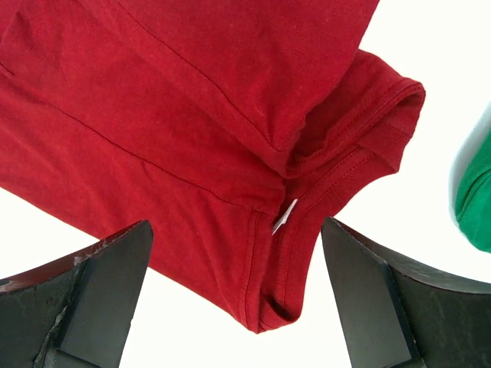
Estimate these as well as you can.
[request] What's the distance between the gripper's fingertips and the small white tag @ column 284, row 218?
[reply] Distance is 8 cm.
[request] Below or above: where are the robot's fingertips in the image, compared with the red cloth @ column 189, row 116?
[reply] In the image, the robot's fingertips are below the red cloth @ column 189, row 116.
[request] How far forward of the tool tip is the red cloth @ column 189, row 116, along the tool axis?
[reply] Roughly 9 cm ahead of the tips.
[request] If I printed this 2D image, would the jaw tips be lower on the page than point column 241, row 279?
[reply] No.
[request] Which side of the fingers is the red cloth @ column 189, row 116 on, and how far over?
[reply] It's 3 cm left.
